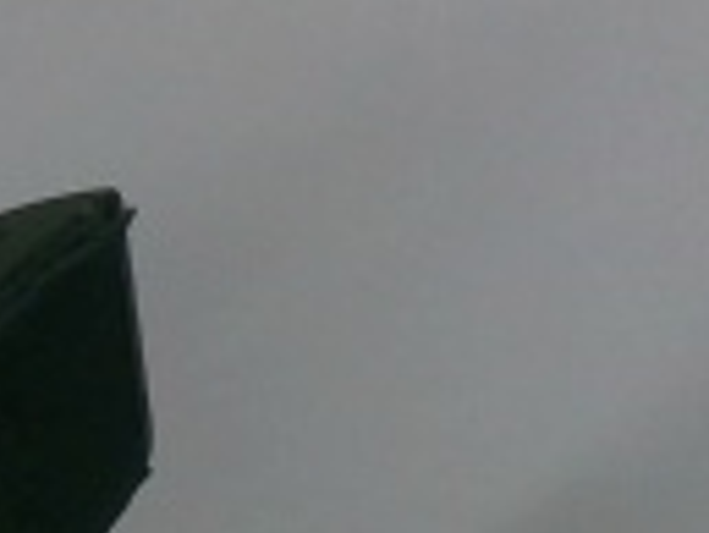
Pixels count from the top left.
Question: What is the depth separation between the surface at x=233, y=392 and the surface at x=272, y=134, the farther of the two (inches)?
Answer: 1.0 in.

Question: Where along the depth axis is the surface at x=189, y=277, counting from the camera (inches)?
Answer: 7.0 in.

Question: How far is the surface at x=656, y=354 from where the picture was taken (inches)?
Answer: 6.3 in.

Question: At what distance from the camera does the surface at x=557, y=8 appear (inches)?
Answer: 7.9 in.

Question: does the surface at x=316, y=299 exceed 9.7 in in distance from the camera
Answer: No.

